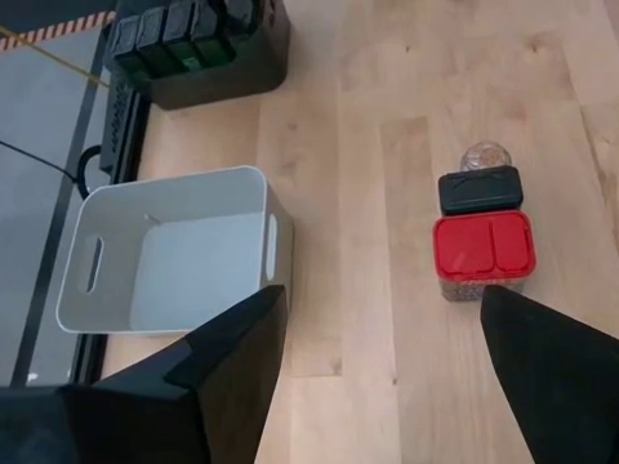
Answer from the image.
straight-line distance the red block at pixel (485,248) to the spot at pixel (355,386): 16 centimeters
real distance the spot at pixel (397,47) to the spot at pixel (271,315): 45 centimeters
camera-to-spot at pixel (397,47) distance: 46 centimeters
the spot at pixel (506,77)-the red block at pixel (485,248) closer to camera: The red block at pixel (485,248)
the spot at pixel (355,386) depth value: 35 centimeters
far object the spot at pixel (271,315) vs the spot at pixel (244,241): The spot at pixel (244,241)
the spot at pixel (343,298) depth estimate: 38 centimeters
